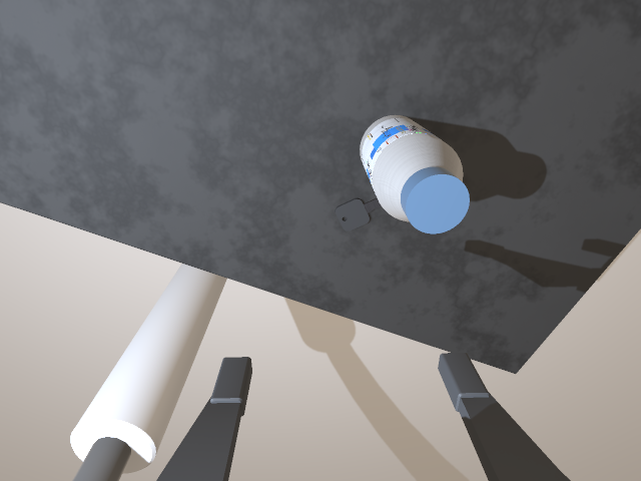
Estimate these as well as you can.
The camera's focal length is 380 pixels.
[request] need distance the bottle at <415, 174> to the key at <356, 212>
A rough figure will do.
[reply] 12 cm
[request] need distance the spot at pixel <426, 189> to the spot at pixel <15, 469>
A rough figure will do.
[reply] 259 cm
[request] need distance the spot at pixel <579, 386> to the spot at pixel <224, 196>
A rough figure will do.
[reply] 194 cm
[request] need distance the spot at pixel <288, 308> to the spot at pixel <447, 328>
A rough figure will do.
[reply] 114 cm
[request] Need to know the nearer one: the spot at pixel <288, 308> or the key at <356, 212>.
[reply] the key at <356, 212>
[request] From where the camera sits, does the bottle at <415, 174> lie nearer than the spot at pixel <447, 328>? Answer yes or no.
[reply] yes
